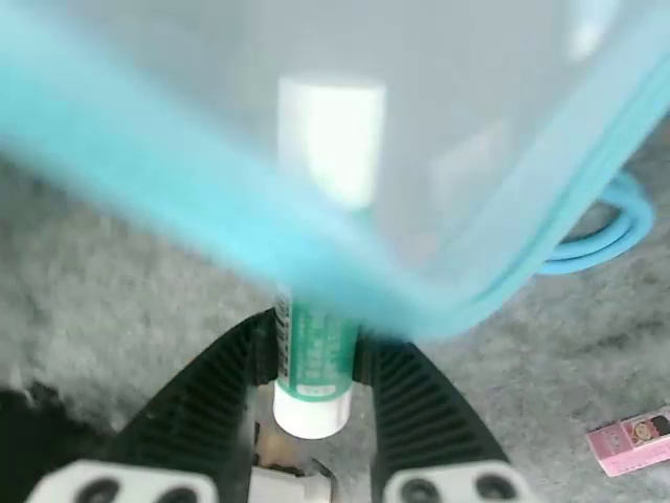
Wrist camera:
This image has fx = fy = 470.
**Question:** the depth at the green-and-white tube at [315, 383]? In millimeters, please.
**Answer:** 118 mm

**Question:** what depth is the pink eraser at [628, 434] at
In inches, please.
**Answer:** 9.3 in

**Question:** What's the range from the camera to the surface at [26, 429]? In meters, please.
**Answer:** 0.238 m

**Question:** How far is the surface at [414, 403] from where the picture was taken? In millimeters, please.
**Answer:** 97 mm

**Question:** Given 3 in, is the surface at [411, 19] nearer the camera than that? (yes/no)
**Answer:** No

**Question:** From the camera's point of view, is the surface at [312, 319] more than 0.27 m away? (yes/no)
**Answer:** No

